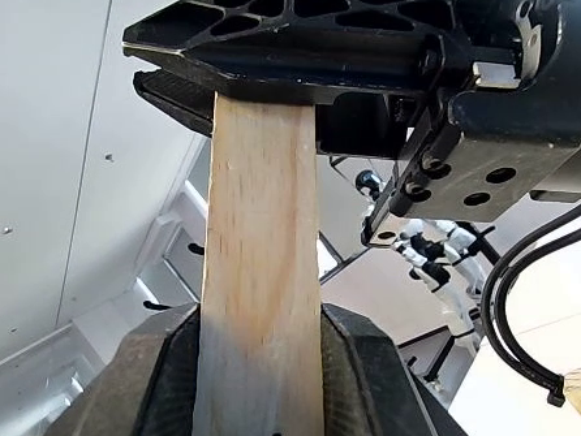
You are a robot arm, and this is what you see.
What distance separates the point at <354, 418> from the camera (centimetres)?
6.0 centimetres
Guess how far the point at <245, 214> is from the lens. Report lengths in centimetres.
10.3 centimetres
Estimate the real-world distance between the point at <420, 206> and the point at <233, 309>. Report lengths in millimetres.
68 millimetres
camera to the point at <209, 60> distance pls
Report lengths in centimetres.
11.5 centimetres
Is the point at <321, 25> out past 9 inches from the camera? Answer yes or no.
no
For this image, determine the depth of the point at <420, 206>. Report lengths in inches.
4.9 inches
